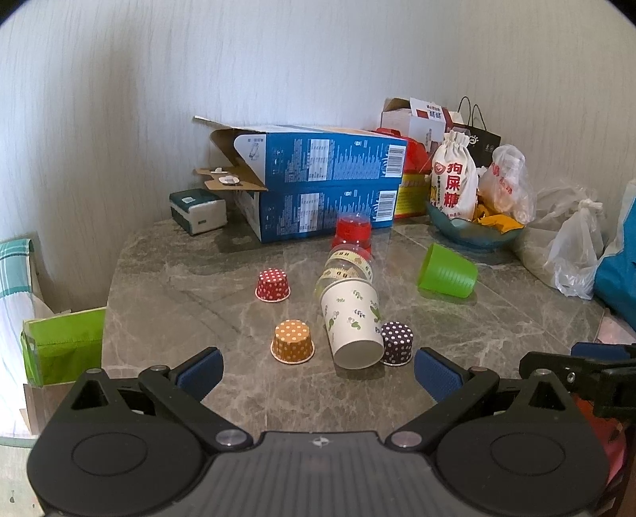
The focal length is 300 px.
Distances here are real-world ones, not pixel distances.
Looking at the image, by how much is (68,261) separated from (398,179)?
0.824 metres

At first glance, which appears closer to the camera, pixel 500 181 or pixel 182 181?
pixel 500 181

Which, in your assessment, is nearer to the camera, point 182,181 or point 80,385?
point 80,385

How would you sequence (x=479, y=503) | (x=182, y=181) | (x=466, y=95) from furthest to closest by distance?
(x=466, y=95) > (x=182, y=181) > (x=479, y=503)

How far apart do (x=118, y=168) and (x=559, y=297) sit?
984 millimetres

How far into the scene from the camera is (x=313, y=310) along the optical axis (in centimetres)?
38.9

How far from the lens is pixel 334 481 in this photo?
0.153ft

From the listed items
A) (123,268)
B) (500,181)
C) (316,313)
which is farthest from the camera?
(500,181)

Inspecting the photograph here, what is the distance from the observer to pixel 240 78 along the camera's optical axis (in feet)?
1.848

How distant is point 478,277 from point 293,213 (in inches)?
14.28

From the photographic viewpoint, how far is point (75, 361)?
1.027 ft

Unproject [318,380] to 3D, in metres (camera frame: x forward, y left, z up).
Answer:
(0.292, -0.001, -0.100)

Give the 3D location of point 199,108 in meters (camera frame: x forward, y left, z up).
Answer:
(0.558, 0.273, 0.399)

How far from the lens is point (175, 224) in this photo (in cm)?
61.2

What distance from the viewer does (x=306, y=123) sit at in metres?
0.707

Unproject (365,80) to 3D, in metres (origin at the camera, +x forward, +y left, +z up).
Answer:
(0.707, -0.139, 0.581)

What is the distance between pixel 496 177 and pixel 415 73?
0.518m

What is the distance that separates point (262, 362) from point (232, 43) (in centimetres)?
68.4

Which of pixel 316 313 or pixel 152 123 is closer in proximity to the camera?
pixel 316 313

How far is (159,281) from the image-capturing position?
422 millimetres

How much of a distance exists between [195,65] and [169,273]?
0.478 m

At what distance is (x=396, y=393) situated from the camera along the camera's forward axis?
279 millimetres

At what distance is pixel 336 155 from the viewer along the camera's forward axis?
50.5 centimetres
